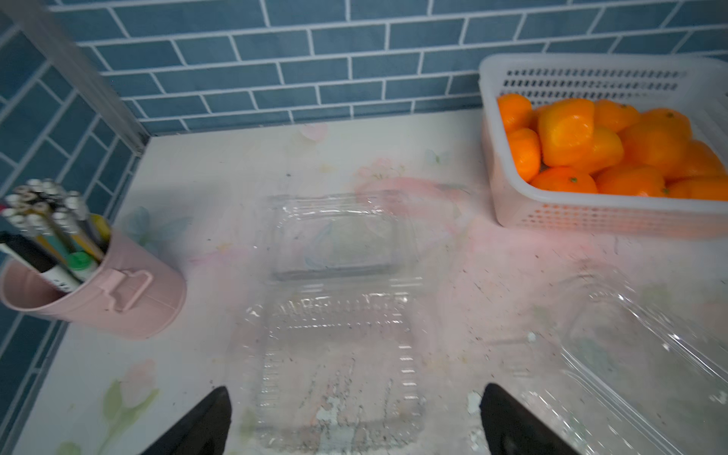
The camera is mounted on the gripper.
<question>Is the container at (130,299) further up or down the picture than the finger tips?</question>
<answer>up</answer>
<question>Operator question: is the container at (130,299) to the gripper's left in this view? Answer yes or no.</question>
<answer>yes</answer>
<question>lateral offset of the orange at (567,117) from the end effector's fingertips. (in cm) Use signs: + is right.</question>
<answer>+25.1</answer>
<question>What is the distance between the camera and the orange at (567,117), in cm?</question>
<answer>30.3</answer>
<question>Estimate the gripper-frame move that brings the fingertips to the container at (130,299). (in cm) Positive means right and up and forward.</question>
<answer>[-23.3, -7.9, +14.9]</answer>
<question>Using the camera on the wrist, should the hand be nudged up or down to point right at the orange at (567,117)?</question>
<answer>up</answer>
